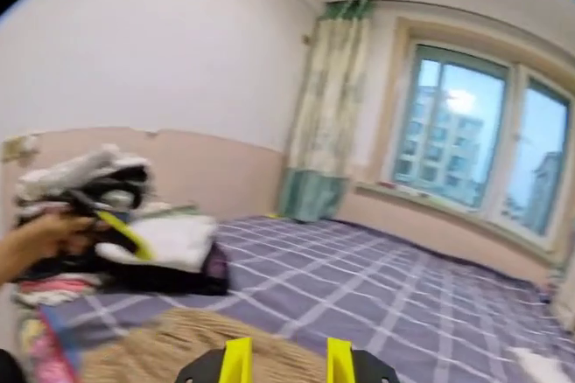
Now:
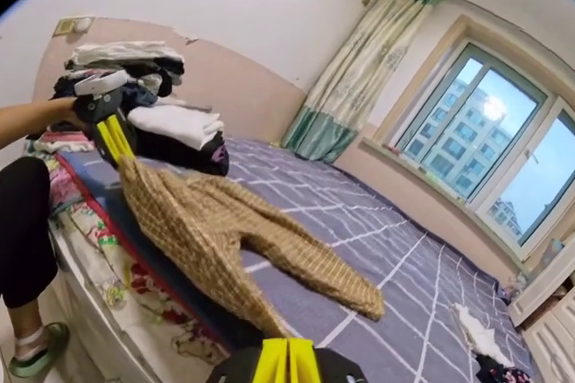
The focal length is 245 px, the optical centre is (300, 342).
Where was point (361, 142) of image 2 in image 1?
[355, 188]
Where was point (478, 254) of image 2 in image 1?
[505, 263]
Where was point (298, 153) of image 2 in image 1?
[297, 219]
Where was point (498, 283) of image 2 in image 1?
[534, 285]
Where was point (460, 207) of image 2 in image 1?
[472, 220]
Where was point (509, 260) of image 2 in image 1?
[536, 256]
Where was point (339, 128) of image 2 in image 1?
[330, 181]
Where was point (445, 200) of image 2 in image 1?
[455, 218]
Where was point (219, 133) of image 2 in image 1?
[212, 244]
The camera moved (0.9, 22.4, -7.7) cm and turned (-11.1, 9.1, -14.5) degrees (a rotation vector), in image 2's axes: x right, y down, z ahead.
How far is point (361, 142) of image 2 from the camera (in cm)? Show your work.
In image 1: (355, 188)
Lens distortion: too large to triangulate
Depth ≈ 177.8 cm
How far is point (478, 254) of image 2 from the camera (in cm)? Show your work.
In image 1: (505, 263)
Lens distortion: too large to triangulate
Depth ≈ 175.1 cm
